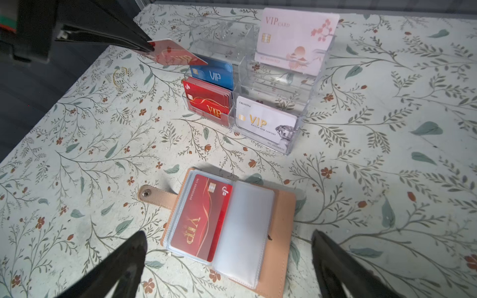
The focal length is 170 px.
With x set to the pink VIP card seen at (x=295, y=34)'s center column, would img[:, :x] contain the red VIP card seen at (x=196, y=235)'s center?
1. yes
2. no
1

If the blue VIP card seen at (x=216, y=72) is handed over to where the pink VIP card seen at (x=295, y=34) sits, which way does it travel in the image, right or left?
1. left
2. right
2

If the screen darkens row by row starting at the top, which of the red VIP card seen at (x=196, y=235) or the blue VIP card seen at (x=216, y=72) goes dark first?
1. the blue VIP card
2. the red VIP card
1

